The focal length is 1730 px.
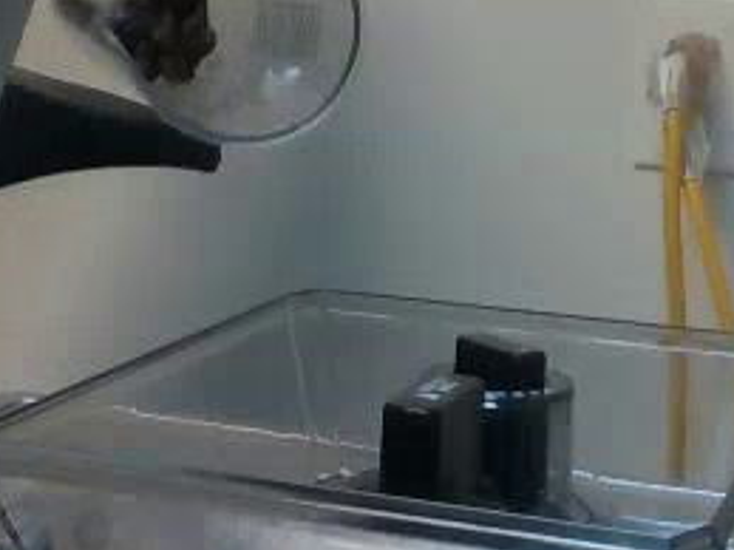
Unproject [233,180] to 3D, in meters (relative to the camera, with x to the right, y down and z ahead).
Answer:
(-0.101, -0.072, 1.309)

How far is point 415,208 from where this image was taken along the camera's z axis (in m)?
1.253

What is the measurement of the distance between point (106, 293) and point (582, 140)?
409 millimetres

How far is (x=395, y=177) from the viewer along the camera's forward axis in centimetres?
125.6

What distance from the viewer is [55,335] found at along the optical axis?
1.394 meters

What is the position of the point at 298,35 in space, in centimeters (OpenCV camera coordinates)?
(-1.5, -5.4, 38.7)

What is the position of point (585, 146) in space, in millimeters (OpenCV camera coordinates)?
(152, -90, 1198)

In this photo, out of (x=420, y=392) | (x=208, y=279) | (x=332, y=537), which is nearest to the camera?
(x=332, y=537)

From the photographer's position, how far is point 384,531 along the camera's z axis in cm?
30.4

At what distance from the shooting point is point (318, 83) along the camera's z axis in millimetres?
386

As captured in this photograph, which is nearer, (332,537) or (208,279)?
(332,537)

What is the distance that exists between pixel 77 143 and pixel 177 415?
0.199 feet

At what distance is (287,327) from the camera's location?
16.88 inches

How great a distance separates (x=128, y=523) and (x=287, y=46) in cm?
12.4

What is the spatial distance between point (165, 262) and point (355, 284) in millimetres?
161

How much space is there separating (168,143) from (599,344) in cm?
12.5

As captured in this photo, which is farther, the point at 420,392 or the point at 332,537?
the point at 420,392

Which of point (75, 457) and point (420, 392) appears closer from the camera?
point (75, 457)

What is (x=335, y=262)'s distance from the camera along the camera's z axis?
1.286 metres

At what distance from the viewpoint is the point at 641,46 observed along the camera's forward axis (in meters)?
1.172

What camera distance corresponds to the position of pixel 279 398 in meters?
0.403

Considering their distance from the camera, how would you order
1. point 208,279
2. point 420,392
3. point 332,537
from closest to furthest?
point 332,537
point 420,392
point 208,279

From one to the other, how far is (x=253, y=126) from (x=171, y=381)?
0.193 ft
